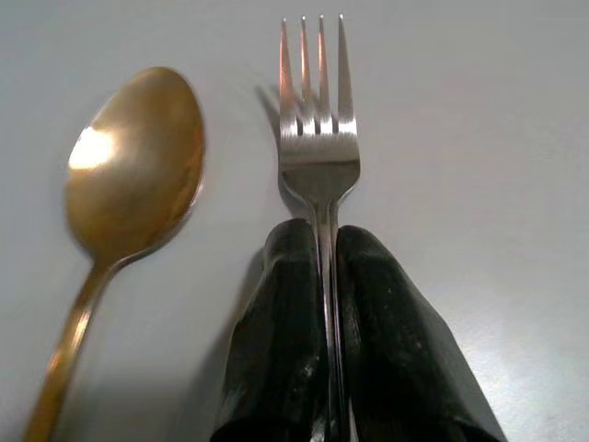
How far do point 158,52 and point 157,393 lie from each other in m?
0.11

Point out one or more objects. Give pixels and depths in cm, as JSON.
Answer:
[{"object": "silver fork", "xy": [318, 138], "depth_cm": 11.8}]

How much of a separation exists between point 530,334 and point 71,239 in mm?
129

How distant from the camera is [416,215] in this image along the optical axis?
113 millimetres

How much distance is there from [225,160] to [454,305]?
8.0cm

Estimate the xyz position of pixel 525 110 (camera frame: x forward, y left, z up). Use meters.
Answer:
(0.127, -0.080, 0.037)

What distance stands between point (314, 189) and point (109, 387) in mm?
74

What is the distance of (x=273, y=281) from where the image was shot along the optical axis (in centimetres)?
7.1

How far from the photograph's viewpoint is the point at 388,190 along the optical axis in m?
0.12

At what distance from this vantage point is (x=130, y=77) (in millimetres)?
127

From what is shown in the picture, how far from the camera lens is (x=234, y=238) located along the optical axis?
0.360 ft

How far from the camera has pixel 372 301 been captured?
2.60 inches

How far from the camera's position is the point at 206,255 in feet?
0.35

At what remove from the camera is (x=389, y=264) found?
74 mm

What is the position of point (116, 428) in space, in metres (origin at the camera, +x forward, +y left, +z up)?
(0.089, 0.042, -0.050)

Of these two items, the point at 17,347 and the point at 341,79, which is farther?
the point at 341,79

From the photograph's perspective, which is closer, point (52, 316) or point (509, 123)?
point (52, 316)

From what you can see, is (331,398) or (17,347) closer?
(331,398)
